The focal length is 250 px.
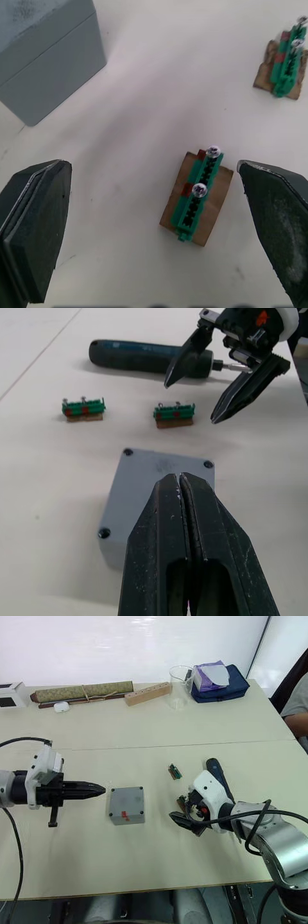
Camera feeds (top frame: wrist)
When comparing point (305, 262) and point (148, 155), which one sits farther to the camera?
point (148, 155)

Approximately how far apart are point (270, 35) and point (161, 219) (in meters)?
0.144

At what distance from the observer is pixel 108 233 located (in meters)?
0.134

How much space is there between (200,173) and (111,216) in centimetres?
5.3

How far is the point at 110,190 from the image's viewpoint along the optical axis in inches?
5.60

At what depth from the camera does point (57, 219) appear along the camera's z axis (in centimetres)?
7.7

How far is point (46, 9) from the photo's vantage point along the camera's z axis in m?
0.118

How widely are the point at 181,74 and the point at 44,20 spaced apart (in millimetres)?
87

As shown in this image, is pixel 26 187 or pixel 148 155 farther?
pixel 148 155

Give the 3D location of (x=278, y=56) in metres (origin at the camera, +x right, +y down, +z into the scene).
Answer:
(0.078, -0.061, 0.162)

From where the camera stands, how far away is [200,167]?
0.135m

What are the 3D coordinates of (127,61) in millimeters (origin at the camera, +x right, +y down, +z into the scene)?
(-18, -64, 173)

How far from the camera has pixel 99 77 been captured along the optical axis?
16.9 cm

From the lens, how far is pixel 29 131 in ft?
0.521

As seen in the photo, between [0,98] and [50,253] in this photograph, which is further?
[0,98]

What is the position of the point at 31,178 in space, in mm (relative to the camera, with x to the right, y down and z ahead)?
(-35, 7, 69)

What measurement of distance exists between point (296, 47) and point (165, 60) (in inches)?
3.11

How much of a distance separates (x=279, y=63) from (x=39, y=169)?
0.153 metres

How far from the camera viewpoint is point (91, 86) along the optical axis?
0.549ft

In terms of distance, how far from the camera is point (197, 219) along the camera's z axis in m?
0.128

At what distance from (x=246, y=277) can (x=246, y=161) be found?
0.188ft
